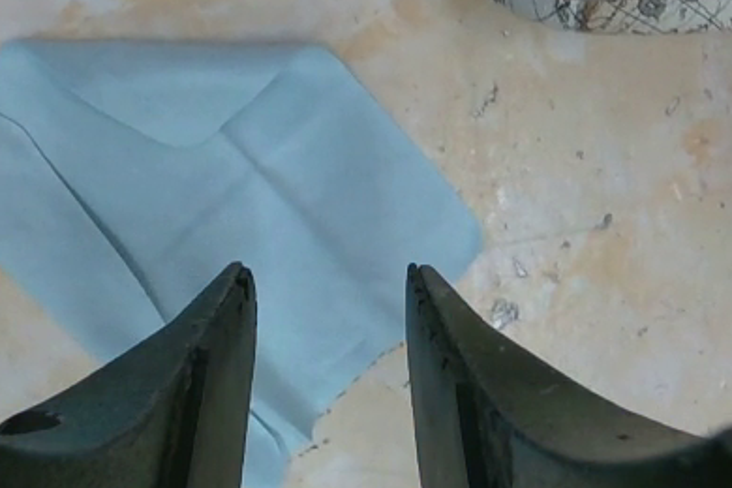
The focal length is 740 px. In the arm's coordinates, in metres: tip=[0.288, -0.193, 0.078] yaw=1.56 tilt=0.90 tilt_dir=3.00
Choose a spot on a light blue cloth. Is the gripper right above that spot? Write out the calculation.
Light blue cloth: at (115, 171)
Spot straight below the gripper: (297, 260)
Gap right in the image ≈ -0.050 m
Gap up in the image ≈ 0.025 m
Image right, in the arm's axes = (cos(yaw), sin(yaw)) = (cos(1.56), sin(1.56)) = (0.011, 1.000)
Image up, in the arm's axes = (-sin(yaw), cos(yaw)) = (-1.000, 0.011)
Move = gap right × image right + gap up × image up = -0.050 × (0.011, 1.000) + 0.025 × (-1.000, 0.011) = (-0.026, -0.050) m
Target = tip + move = (0.288, -0.193) + (-0.026, -0.050) = (0.262, -0.243) m
Distance to move = √((-0.026)² + (-0.050)²) = 0.056 m
Lined up (within 0.02 m)? 0.056 ≥ 0.02, so no
